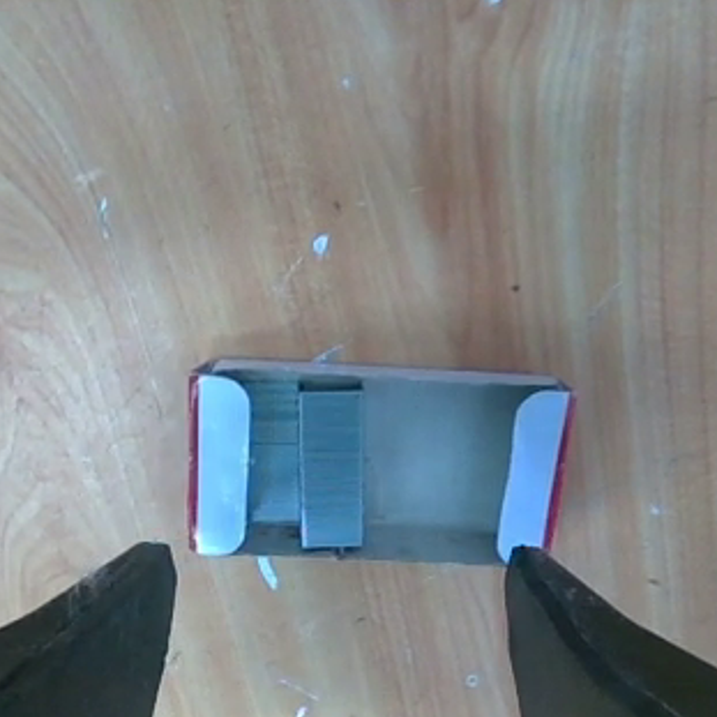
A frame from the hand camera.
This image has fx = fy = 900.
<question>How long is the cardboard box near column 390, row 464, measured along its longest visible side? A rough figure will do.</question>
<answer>74 mm.</answer>
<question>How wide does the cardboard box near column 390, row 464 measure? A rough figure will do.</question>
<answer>40 mm.</answer>
